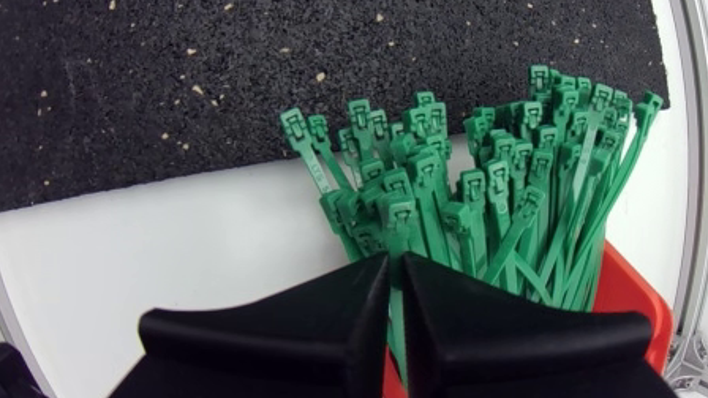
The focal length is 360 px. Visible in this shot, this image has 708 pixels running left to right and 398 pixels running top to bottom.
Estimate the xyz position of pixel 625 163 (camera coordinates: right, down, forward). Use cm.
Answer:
(11.4, -1.3, 12.1)

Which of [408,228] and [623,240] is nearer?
[408,228]

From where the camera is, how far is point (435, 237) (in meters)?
0.12

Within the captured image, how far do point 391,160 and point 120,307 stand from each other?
0.18m

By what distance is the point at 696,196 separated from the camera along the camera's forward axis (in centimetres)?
28.7

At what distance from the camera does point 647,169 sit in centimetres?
26.2

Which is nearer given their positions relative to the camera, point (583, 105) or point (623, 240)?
point (583, 105)

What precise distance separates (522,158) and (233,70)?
141mm

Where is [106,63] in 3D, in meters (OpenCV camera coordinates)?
(-0.136, -0.067, 0.150)

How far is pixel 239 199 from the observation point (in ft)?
0.61

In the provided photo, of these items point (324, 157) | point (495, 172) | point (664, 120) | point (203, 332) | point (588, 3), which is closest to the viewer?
point (203, 332)

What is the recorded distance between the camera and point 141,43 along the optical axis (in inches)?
6.01

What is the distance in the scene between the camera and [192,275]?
0.614ft

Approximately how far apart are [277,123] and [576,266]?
161 millimetres

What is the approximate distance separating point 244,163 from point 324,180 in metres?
0.06

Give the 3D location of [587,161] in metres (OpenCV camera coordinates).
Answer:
(0.092, -0.013, 0.120)

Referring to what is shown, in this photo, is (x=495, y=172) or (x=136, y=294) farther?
(x=136, y=294)

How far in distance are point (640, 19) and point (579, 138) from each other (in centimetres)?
24.3

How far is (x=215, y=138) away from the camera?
0.560 ft

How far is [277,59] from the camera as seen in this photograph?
0.17 metres

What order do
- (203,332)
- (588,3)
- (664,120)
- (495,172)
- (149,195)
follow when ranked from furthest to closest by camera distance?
(664,120)
(588,3)
(149,195)
(495,172)
(203,332)

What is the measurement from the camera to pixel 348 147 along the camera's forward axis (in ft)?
0.47

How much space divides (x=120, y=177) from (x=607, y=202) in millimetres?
239
